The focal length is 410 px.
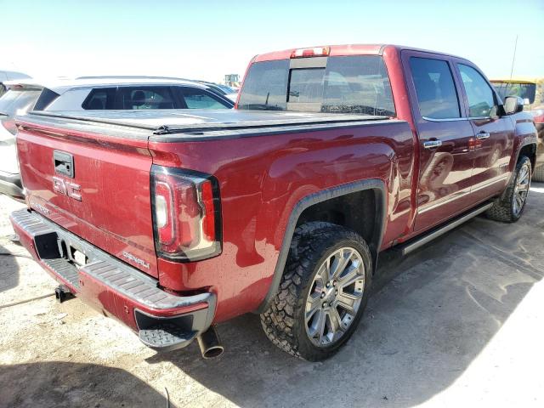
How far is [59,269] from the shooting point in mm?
2488

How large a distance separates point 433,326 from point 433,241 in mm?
1803

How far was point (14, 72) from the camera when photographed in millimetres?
15211

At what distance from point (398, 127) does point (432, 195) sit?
77 cm

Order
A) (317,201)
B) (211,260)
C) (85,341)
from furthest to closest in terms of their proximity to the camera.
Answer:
(85,341) > (317,201) > (211,260)

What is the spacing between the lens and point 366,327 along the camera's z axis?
3008 mm

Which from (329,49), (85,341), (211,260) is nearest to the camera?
(211,260)

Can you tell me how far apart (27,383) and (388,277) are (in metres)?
2.89

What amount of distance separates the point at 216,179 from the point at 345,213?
4.45 ft

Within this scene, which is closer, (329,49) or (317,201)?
(317,201)

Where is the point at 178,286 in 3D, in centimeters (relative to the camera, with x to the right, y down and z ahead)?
(-41, 37, 184)

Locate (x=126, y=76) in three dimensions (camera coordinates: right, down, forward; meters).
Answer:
(-2.25, -1.96, 6.38)

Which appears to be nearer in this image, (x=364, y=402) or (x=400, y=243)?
(x=364, y=402)

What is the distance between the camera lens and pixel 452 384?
2.44m

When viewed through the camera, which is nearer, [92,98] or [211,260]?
[211,260]

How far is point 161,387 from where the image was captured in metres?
2.41

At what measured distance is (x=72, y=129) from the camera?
2.22 metres

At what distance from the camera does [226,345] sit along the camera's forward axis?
9.29 ft

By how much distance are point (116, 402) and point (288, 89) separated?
2.85 m

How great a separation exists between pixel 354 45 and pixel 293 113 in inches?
28.4

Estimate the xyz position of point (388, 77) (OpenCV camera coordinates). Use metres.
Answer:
(0.87, -0.95, 3.10)

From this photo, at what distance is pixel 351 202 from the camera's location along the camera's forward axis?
9.31 feet

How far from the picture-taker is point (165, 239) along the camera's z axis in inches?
71.7
